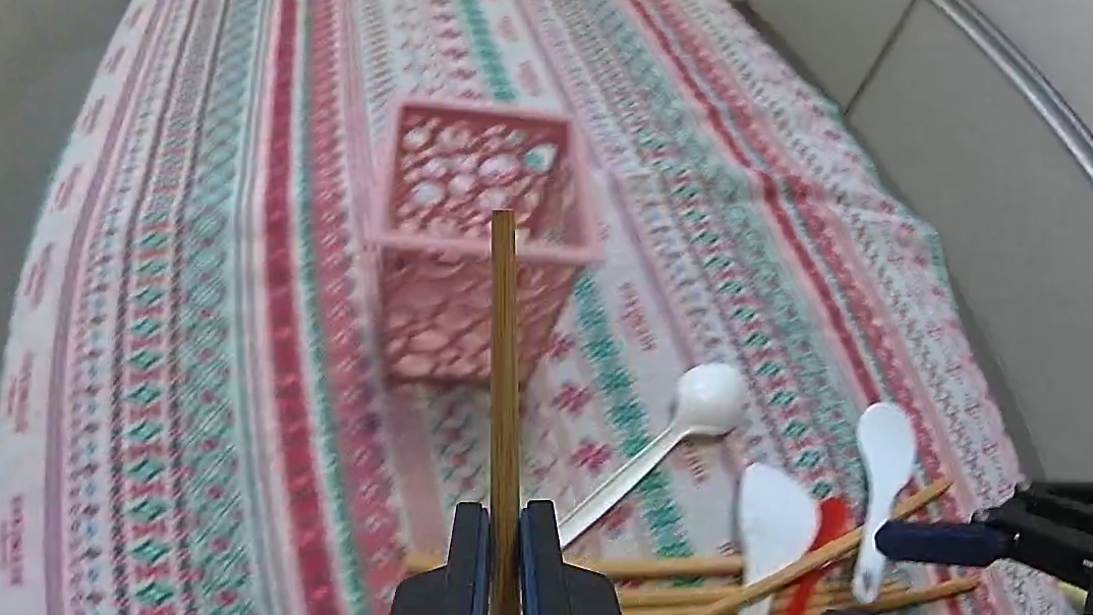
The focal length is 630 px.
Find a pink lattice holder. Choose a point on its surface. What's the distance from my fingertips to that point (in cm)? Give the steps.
Where the fingertips would meet: at (505, 525), depth ≈ 13.1 cm
Pink lattice holder: at (460, 160), depth ≈ 24.6 cm
Forward = object depth − fingertip depth = 24.6 − 13.1 = 11.5 cm
Right of the fingertips ≈ -1.9 cm
Down from the fingertips ≈ -11.7 cm
Distance = √(forward² + right² + down²) = √(11.5² + (-1.9)² + (-11.7)²) = 16.5 cm
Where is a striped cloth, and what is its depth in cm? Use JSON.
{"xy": [217, 486], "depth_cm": 23.8}
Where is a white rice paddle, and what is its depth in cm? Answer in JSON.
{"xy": [883, 427], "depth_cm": 31.3}
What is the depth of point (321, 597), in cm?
22.5
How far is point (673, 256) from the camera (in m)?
0.346
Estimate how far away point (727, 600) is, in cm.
24.6
